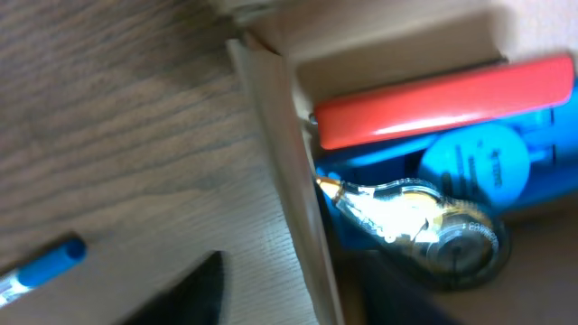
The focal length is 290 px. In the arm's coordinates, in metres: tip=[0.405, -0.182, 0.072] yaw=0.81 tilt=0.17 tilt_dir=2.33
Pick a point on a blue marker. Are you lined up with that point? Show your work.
Blue marker: pixel (29, 276)
Going straight down, the gripper lands at: (288, 182)
Error right in the picture ≈ -0.158 m
Error up in the picture ≈ -0.060 m
Picture right, in the arm's axes = (cos(yaw), sin(yaw)) = (cos(0.81), sin(0.81)) = (0.689, 0.724)
Picture up, in the arm's axes = (-sin(yaw), cos(yaw)) = (-0.724, 0.689)
Move = error right × picture right + error up × picture up = -0.158 × (0.689, 0.724) + (-0.060) × (-0.724, 0.689) = (-0.065, -0.156) m
Target = tip + move = (0.405, -0.182) + (-0.065, -0.156) = (0.340, -0.338) m
Distance to move = √((-0.065)² + (-0.156)²) = 0.169 m
Lined up (within 0.02 m)? 0.169 ≥ 0.02, so no
